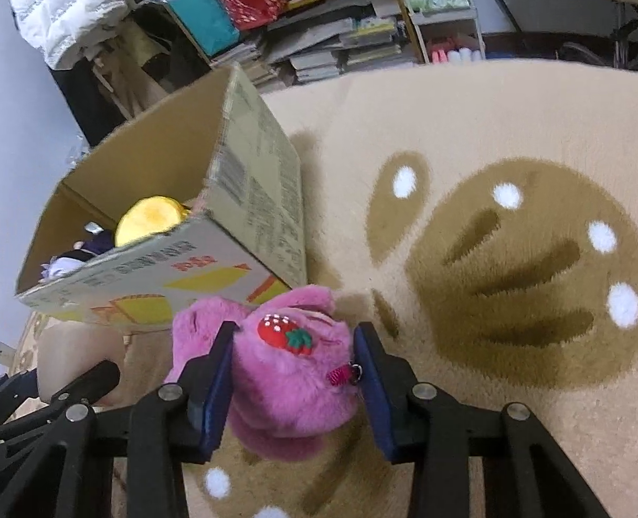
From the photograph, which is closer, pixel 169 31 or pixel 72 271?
pixel 72 271

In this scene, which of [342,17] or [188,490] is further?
[342,17]

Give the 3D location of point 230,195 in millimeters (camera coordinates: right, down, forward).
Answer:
(-41, -30, 145)

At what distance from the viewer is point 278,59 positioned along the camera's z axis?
91.5cm

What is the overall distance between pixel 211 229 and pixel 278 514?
16.7cm

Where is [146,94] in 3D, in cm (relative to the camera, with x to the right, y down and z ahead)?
(-61.8, -59.6, 94.1)

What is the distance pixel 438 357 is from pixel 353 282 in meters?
0.07

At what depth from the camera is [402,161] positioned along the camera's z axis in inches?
9.52

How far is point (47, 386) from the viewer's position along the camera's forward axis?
0.474 feet

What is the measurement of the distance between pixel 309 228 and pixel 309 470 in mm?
169

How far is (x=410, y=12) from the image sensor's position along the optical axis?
673 millimetres

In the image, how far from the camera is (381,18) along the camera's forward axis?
2.566 ft

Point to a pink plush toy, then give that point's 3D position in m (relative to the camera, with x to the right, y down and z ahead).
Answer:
(288, 371), at (-0.010, 0.038, 0.104)

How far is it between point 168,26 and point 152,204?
1127 millimetres

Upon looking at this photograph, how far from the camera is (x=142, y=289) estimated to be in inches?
6.79

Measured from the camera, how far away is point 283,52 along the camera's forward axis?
0.90m

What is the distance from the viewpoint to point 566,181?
0.559ft
